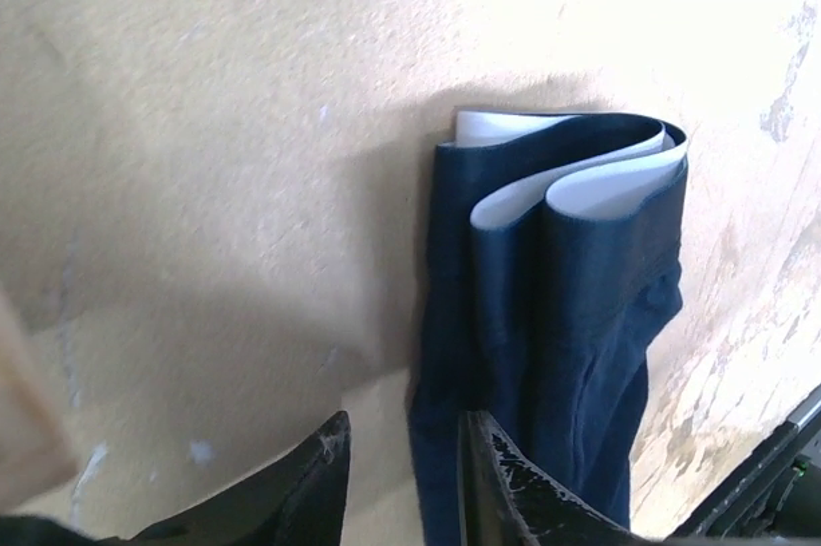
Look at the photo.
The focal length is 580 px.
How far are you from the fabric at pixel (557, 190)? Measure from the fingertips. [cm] about 6.8 centimetres
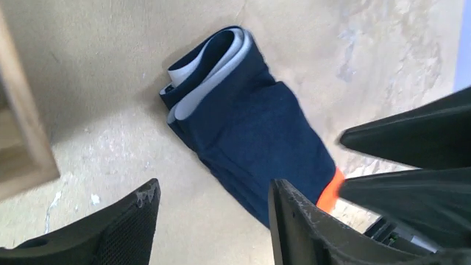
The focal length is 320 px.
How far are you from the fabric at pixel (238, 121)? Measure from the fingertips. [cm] about 9.0 centimetres
